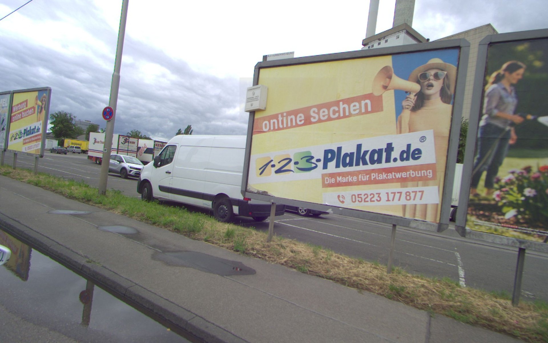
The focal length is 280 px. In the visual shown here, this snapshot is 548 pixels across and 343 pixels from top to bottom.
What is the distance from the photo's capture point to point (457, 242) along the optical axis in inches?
493

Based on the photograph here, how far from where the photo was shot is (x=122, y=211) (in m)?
7.03

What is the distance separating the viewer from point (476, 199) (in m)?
3.94

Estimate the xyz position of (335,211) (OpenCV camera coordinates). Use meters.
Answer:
(1.06, 0.55, 4.92)

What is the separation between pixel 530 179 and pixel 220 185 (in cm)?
648

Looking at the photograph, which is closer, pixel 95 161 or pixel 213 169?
pixel 213 169

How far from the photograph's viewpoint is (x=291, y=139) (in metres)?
5.51

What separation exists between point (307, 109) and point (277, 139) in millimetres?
813

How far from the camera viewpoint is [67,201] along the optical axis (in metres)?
7.60

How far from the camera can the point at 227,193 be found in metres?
7.79

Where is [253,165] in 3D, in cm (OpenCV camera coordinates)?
(-47, -27, 595)

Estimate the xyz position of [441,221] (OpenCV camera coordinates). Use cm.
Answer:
(246, 61, 417)

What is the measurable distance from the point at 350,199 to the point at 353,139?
39.5 inches

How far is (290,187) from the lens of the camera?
547 centimetres

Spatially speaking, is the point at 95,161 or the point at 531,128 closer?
the point at 531,128

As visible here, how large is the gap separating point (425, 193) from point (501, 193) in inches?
35.7

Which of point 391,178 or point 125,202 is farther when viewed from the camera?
point 125,202

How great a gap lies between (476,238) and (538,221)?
0.70 m

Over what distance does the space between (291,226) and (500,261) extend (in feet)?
21.0

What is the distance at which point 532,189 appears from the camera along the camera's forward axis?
3671 millimetres

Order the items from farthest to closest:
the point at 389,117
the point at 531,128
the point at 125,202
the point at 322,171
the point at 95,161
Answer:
the point at 95,161 → the point at 125,202 → the point at 322,171 → the point at 389,117 → the point at 531,128

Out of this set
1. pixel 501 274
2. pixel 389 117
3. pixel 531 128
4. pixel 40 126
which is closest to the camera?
pixel 531 128

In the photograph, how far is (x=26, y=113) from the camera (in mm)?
12296
